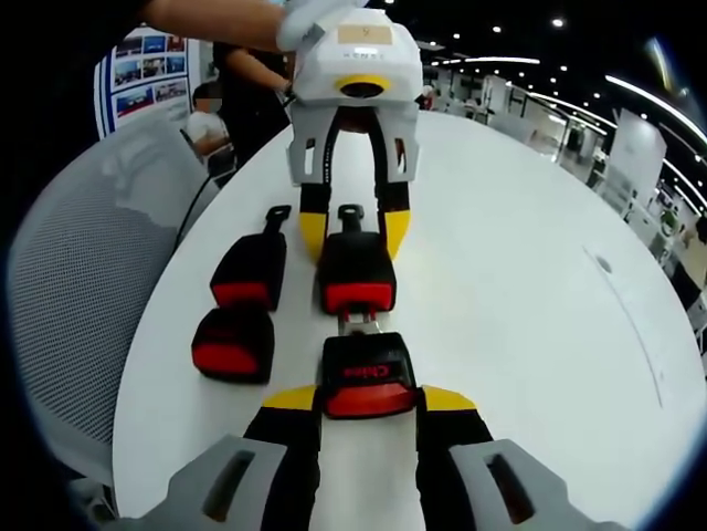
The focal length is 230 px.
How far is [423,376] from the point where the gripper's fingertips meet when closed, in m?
0.039

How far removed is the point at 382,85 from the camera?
3.67 inches

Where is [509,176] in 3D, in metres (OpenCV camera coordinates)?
(0.336, -0.221, 0.419)

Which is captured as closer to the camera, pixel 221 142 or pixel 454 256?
pixel 454 256

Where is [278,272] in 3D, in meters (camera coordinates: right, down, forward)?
(-0.063, -0.001, 0.173)

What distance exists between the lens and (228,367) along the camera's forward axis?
116 mm

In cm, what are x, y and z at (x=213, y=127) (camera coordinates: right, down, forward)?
(-103.6, -103.1, 116.6)

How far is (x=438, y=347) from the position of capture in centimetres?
15.3

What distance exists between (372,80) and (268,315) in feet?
0.514

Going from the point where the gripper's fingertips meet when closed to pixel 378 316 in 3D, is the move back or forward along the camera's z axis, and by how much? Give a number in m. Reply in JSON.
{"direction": "forward", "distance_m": 0.045}

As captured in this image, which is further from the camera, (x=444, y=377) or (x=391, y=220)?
(x=391, y=220)

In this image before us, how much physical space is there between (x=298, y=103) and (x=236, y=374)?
183 millimetres

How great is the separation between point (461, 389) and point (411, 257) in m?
0.127

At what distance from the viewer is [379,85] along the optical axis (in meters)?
0.093

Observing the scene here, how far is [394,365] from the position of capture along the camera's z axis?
0.368 ft

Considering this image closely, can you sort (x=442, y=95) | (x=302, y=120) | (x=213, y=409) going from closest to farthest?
(x=213, y=409) → (x=302, y=120) → (x=442, y=95)

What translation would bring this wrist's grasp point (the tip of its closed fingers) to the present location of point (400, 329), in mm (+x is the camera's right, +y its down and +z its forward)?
(24, -23, 38)

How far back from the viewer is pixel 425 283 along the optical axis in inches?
7.64

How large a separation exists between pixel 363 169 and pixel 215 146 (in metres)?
1.556

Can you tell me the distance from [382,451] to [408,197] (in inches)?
7.11

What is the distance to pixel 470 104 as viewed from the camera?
392.3cm

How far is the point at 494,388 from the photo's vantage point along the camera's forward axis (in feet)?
0.421

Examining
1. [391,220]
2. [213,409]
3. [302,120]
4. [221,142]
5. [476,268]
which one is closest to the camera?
[213,409]

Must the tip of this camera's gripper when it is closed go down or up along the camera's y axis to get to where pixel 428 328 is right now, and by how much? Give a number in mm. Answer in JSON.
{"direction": "up", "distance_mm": 22}

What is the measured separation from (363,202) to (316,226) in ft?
0.400

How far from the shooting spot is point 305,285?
0.620 feet

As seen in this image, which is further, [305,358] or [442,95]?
[442,95]
